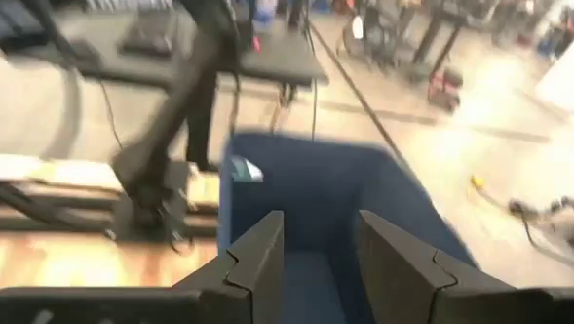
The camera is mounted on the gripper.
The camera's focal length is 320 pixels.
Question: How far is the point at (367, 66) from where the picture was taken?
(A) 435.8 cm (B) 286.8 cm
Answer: (A)

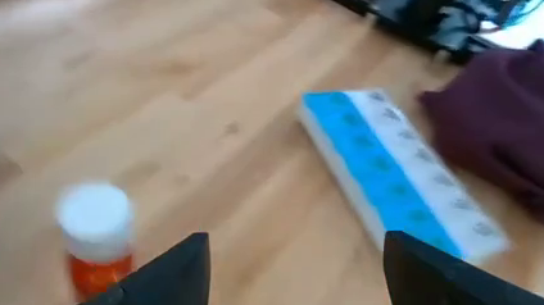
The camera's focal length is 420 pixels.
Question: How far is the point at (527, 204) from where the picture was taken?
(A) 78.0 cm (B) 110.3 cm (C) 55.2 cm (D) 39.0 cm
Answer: (D)

